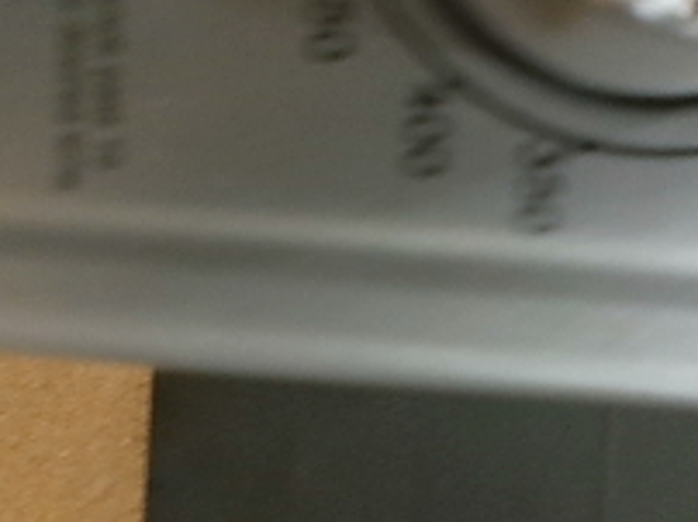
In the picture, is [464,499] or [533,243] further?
[464,499]

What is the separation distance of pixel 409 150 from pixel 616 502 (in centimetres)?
37.3

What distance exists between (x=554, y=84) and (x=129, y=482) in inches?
15.87

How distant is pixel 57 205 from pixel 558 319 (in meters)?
0.035

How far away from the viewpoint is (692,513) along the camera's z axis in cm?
40.7

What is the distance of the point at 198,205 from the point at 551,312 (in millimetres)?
25

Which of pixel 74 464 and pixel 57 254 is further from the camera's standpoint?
pixel 74 464

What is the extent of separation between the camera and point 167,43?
2.78 inches

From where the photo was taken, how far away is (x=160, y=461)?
46.3cm

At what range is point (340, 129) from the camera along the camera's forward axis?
7.0cm

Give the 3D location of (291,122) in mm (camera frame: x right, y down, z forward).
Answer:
(-4, -9, 70)

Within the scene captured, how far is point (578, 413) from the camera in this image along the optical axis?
41.6cm

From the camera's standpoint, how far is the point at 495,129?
70 millimetres

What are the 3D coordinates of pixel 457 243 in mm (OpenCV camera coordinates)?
(7, -1, 70)

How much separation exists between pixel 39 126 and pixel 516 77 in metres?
0.032

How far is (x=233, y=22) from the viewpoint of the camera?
0.070 meters

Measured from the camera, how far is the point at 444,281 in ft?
0.232

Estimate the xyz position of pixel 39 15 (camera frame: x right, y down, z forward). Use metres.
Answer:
(-0.021, -0.016, 0.071)

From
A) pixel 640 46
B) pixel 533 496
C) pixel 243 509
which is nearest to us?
pixel 640 46

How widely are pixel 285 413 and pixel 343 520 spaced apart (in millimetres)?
51

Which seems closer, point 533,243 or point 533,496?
point 533,243

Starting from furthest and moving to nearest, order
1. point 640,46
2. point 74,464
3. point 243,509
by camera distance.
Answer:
1. point 243,509
2. point 74,464
3. point 640,46

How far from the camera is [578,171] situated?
0.070m
